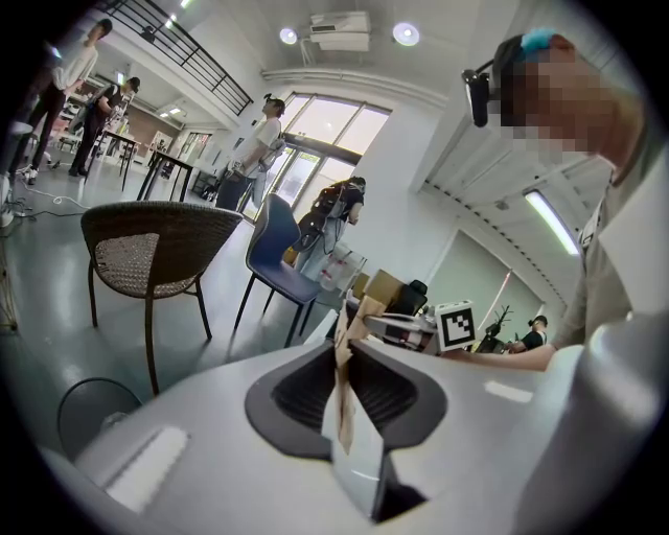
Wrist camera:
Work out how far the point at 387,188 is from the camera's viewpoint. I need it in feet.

approx. 9.2 ft

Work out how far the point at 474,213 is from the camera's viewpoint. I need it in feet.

approx. 7.9 ft

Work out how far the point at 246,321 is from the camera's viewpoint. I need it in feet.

approx. 3.1 ft

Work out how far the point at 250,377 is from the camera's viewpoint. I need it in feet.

approx. 0.2 ft

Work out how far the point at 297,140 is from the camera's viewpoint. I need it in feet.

approx. 10.9 ft

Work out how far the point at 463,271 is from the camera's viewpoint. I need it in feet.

approx. 8.6 ft

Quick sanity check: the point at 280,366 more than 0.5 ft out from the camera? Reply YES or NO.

NO

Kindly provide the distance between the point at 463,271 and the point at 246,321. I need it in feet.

approx. 11.6 ft

